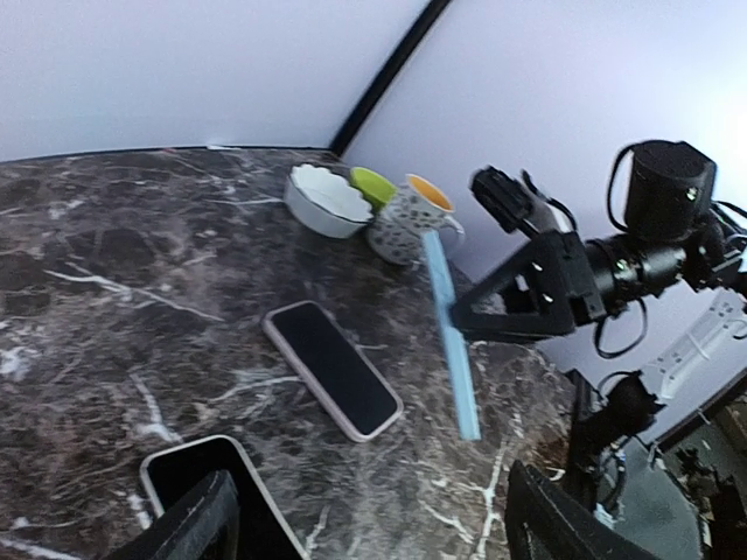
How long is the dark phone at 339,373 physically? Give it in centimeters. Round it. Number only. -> 15
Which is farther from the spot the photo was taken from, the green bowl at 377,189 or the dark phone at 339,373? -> green bowl
